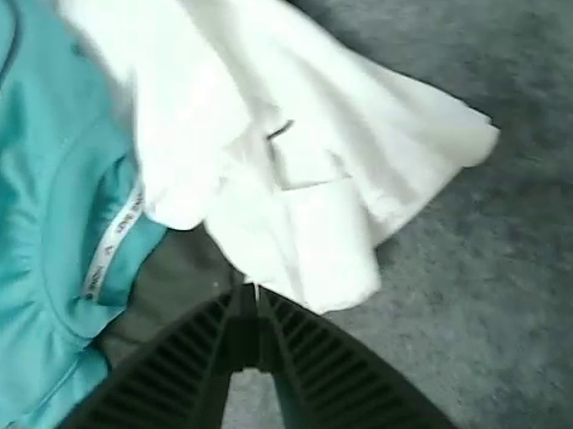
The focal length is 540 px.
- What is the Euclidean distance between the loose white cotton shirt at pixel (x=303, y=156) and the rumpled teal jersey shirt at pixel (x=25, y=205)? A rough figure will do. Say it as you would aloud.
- thirteen centimetres
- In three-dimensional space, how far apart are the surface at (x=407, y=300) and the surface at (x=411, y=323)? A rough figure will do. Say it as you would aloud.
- one centimetre
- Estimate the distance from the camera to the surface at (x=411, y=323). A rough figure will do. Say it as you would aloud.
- twenty-seven centimetres
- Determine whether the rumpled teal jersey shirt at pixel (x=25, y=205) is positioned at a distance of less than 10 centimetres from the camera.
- no
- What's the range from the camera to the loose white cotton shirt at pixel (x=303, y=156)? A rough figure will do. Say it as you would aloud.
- twenty-six centimetres
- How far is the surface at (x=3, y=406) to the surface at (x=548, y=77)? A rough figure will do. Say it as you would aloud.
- thirty-one centimetres
